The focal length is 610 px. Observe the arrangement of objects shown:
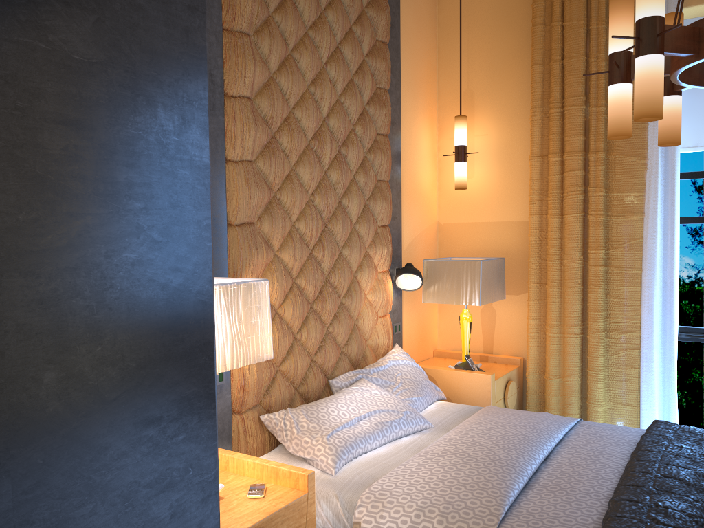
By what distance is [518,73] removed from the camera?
14.5 ft

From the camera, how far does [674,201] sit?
3845 mm

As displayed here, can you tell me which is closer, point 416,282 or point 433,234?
point 416,282

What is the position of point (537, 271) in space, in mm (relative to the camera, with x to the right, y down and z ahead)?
(1296, -39, 4248)

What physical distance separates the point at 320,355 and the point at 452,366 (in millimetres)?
1254

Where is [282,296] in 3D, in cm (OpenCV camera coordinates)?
(-35, 10, 307)

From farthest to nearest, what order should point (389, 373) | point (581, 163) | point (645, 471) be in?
point (581, 163) → point (389, 373) → point (645, 471)

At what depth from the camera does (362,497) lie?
246 centimetres

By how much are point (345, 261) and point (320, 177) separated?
53 cm

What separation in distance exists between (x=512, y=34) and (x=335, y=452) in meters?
3.30

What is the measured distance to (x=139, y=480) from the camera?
96 cm

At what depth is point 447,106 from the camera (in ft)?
15.5

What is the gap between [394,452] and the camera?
9.78 feet

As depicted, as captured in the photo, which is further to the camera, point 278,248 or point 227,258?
point 278,248

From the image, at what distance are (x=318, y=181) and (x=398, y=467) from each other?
156 centimetres

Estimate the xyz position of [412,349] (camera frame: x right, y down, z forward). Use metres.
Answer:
(0.44, 0.54, 4.51)

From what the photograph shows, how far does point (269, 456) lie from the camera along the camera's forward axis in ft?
9.64

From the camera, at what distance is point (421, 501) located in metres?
2.37

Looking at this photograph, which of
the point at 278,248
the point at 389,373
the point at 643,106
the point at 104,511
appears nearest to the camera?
the point at 104,511

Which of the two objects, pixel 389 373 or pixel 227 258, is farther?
pixel 389 373

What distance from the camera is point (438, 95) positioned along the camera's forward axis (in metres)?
4.76

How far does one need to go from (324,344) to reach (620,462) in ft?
5.20

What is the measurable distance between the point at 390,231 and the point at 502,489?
2.05 meters
